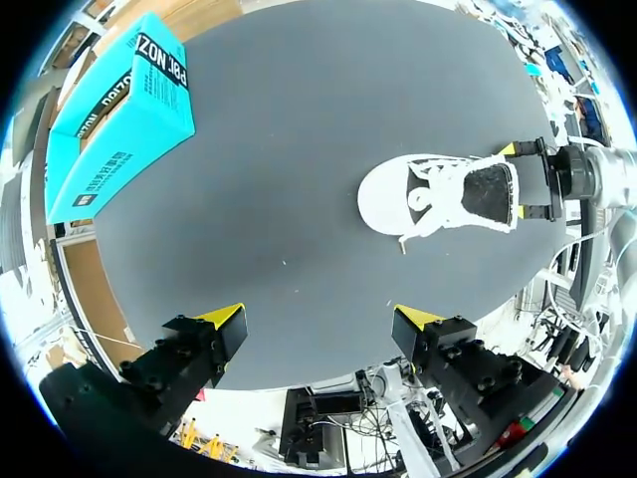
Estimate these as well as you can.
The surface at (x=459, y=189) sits 17 cm from the camera.
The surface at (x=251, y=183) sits 26 cm from the camera.
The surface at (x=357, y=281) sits 28 cm from the camera.
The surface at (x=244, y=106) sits 24 cm from the camera.
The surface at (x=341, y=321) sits 29 cm from the camera.
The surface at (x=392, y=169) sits 23 cm from the camera.
